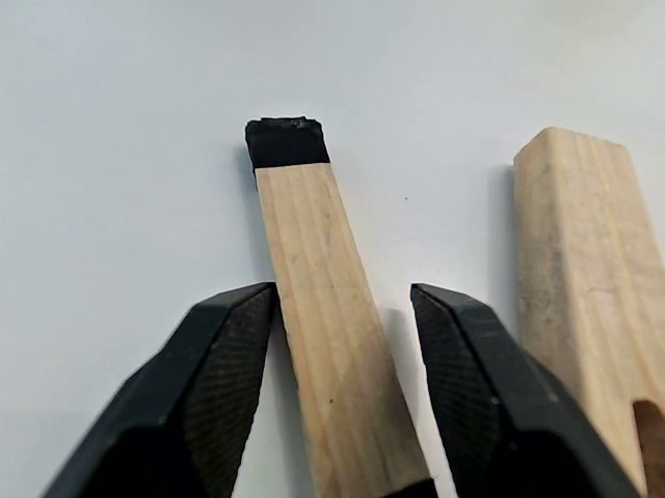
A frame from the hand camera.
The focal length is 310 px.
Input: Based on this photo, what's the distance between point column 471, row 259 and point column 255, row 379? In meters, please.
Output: 0.08
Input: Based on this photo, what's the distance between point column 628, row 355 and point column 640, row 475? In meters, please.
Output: 0.03
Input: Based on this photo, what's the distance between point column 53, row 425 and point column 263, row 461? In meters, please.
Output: 0.05
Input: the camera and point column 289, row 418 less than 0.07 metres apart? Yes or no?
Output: no
